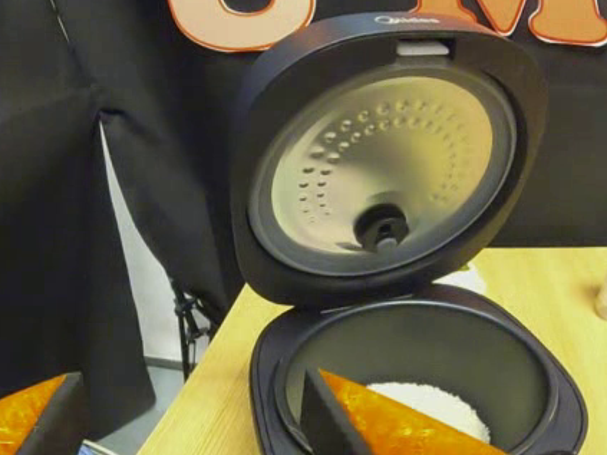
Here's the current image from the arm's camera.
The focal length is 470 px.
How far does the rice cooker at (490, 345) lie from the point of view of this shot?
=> The depth is 36.2 centimetres.
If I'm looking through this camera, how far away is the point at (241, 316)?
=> The camera is 67.4 centimetres from the point at (241, 316).
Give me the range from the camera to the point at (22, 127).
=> It's 67.3 centimetres away.
